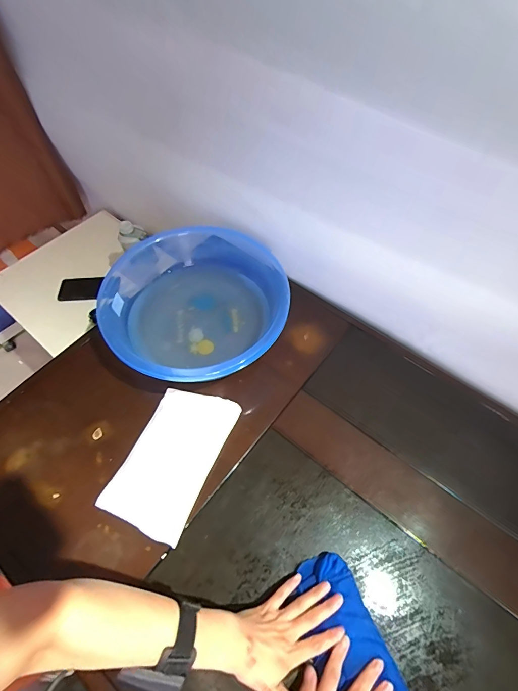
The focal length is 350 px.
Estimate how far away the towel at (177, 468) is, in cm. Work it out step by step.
Edges: (214, 396), (145, 536)
True size ≈ 25.1 cm
Size in the image = √((214 - 145)² + (536 - 396)²) = 156 px
Depth = focal length · true size / size in the image = 350 · 25.1 / 156 = 56.3 cm
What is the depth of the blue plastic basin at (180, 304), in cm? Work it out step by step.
Edges: (96, 303), (290, 303)
True size ≈ 35.5 cm
Size in the image = 290 - 96 = 194 px
Depth = focal length · true size / size in the image = 350 · 35.5 / 194 = 64.0 cm
